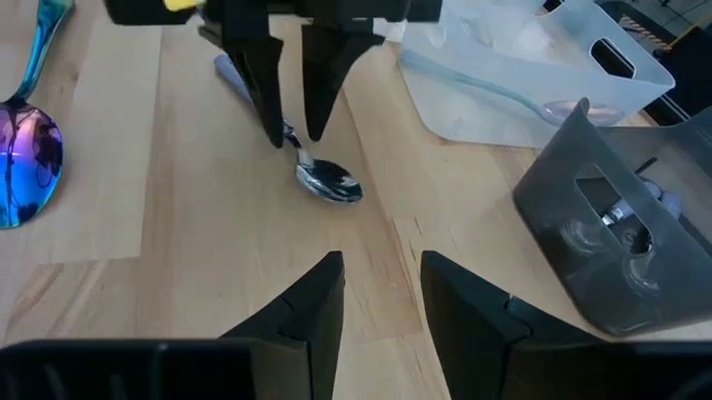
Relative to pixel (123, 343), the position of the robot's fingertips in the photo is higher.
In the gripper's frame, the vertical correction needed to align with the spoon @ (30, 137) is 0.02 m up.
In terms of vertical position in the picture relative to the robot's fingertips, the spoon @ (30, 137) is further up.
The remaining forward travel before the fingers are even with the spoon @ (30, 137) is 0.09 m.
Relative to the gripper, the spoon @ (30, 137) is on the left.
